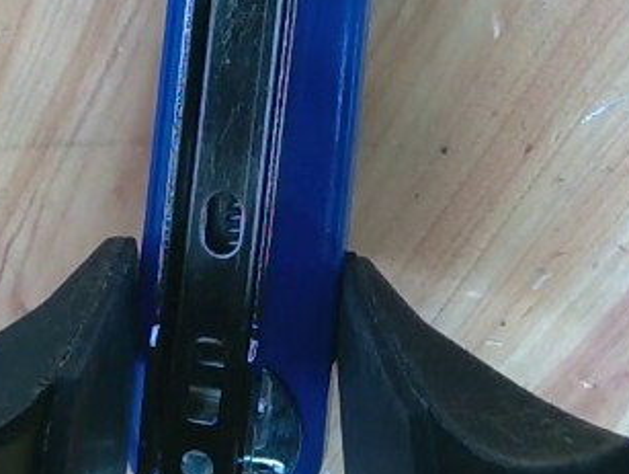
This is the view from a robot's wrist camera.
Prompt: Compare the depth of the point at x=382, y=27 and the point at x=318, y=317. Which is farther?
Response: the point at x=382, y=27

Prompt: Would you say the point at x=224, y=440 lies more than 0.3 metres from where the camera is?
Response: no

Prompt: depth of the point at x=242, y=456
Roughly is fine.
Response: 0.13 metres

Prompt: From the viewpoint of this shot, is the point at x=263, y=436 under 0.057 metres away?
Response: no

Prompt: please estimate depth for the point at x=314, y=288
Roughly is fine.
Response: 0.13 metres

Prompt: Give the depth of the point at x=294, y=446 relative to the camera. Roughly is fine.
Response: 0.13 metres

Prompt: Tell me how far it is between the point at x=294, y=446 and the point at x=382, y=27. Roughly is fine.
Response: 0.07 metres

Prompt: Distance of the point at x=318, y=317 relative to the point at x=263, y=436? Roughly is fine.
Response: 0.03 metres

